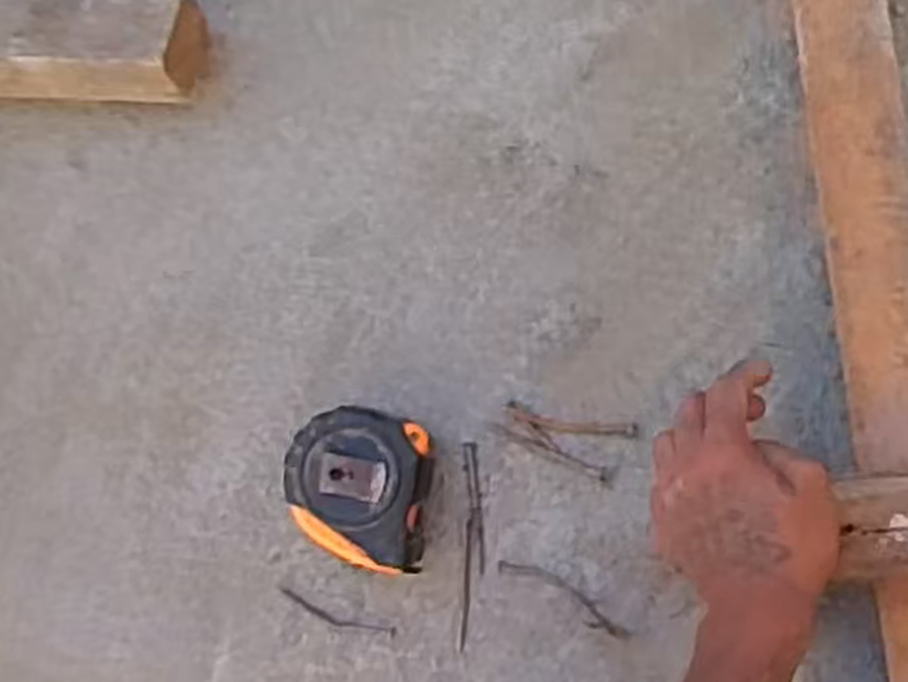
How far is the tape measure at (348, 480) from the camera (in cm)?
59.8
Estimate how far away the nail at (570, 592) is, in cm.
60.3
